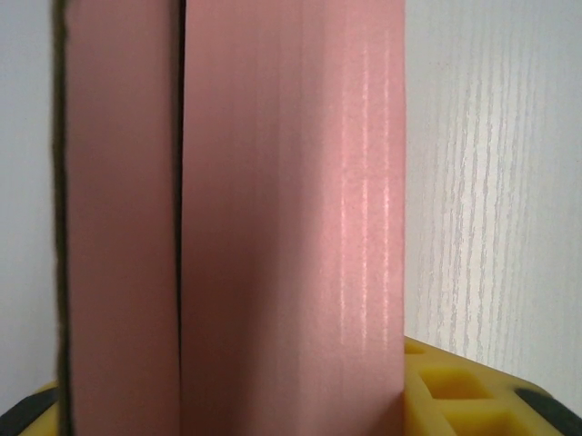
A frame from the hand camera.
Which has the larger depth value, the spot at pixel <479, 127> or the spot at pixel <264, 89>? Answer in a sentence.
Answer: Of the spot at pixel <479, 127> and the spot at pixel <264, 89>, the one with the larger depth is the spot at pixel <479, 127>.
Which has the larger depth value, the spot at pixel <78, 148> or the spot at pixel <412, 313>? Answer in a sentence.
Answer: Of the spot at pixel <78, 148> and the spot at pixel <412, 313>, the one with the larger depth is the spot at pixel <412, 313>.
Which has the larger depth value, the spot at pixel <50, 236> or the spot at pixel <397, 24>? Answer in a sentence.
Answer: Of the spot at pixel <50, 236> and the spot at pixel <397, 24>, the one with the larger depth is the spot at pixel <50, 236>.
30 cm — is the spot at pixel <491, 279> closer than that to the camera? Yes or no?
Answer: yes
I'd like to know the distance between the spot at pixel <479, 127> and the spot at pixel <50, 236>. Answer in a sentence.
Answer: The real-world distance between the spot at pixel <479, 127> and the spot at pixel <50, 236> is approximately 22.0 cm.
